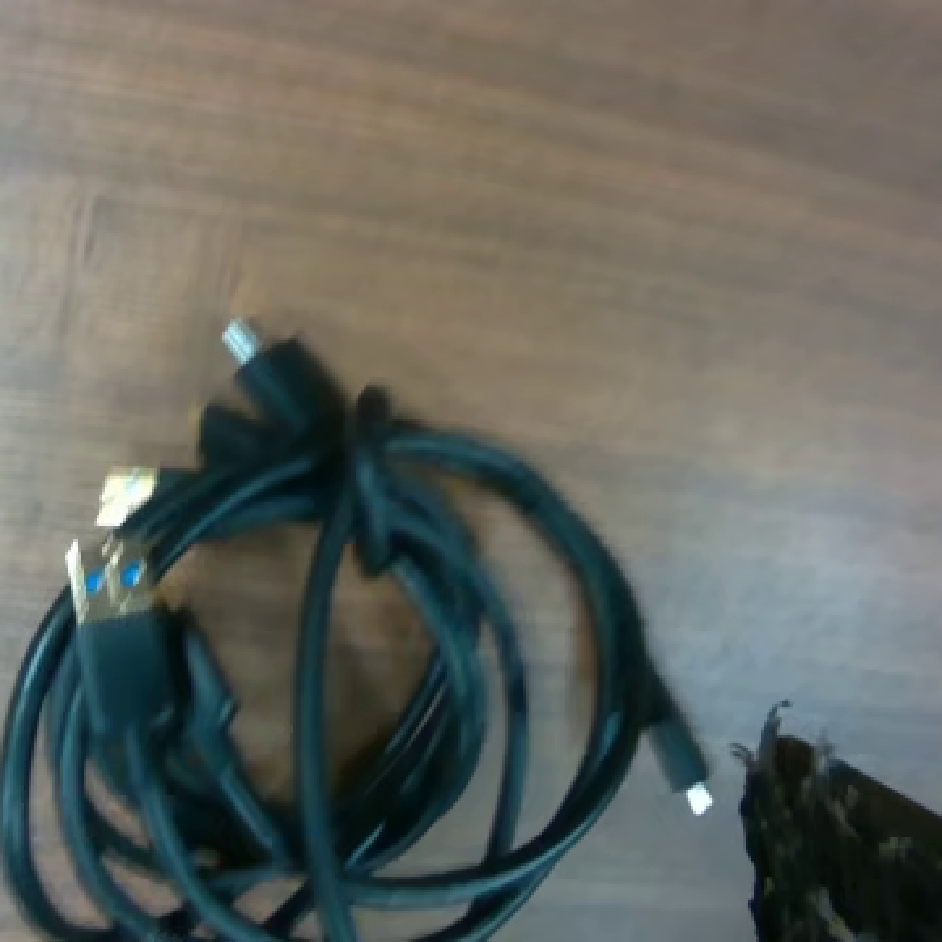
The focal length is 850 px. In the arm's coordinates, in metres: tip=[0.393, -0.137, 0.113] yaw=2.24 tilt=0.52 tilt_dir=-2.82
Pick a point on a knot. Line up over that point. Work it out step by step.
Knot: at (370, 422)
Where the gripper would land: (259, 619)
Error right in the image: about 0.019 m
Error up in the image: about 0.047 m
Image right, in the arm's axes = (cos(yaw), sin(yaw)) = (cos(2.24), sin(2.24)) = (-0.620, 0.784)
Image up, in the arm's axes = (-sin(yaw), cos(yaw)) = (-0.784, -0.620)
Move = error right * image right + error up * image up = 0.019 * (-0.620, 0.784) + 0.047 * (-0.784, -0.620) = (-0.049, -0.014) m
Target = tip + move = (0.393, -0.137) + (-0.049, -0.014) = (0.344, -0.151) m
Length of the move = sqrt((-0.049)^2 + (-0.014)^2) = 0.051 m
Lined up before moving (within 0.02 m)? 0.051 >= 0.02, so no
